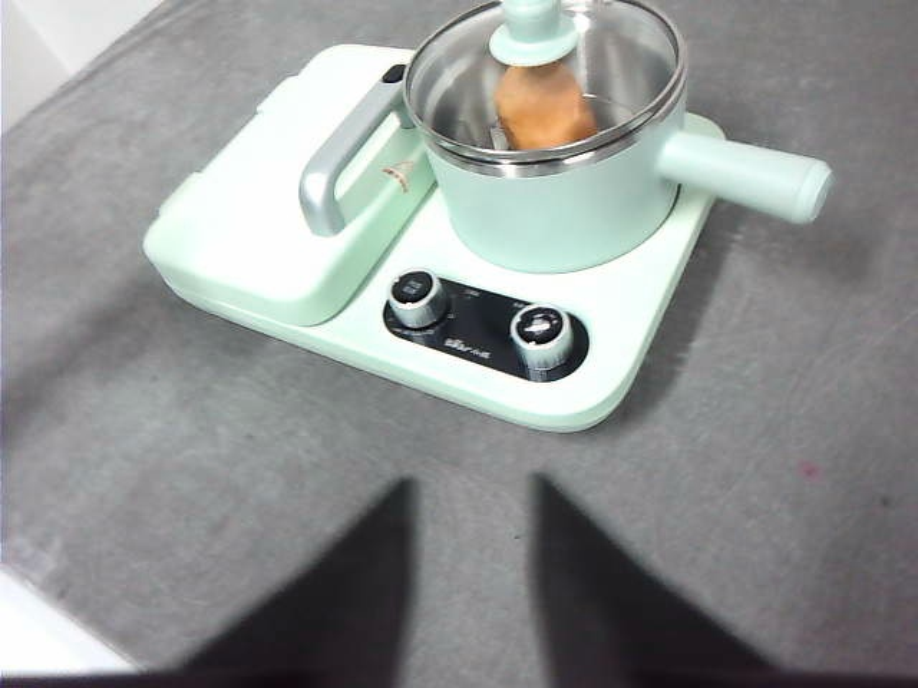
The vertical component of the lid located at (545, 65)'s offset from the gripper axis, in the wrist image, is eight centimetres up.
Horizontally, the lid located at (545, 65) is offset from the gripper to the right.
The approach-axis offset between the TCP and the lid located at (545, 65) is twenty-eight centimetres.
